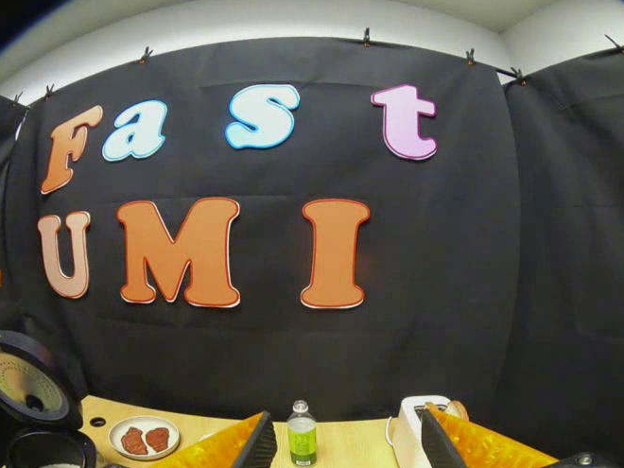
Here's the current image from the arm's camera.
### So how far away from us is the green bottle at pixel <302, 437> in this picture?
roughly 49.0 cm

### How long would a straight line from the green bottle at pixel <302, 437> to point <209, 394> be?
roughly 38.5 cm

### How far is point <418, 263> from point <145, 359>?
roughly 86.3 cm

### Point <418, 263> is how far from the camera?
roughly 77.2 cm

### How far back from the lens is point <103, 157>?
roughly 76.8 cm

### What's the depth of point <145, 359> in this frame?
roughly 74.2 cm

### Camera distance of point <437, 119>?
roughly 80.2 cm

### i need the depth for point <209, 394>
roughly 74.1 cm

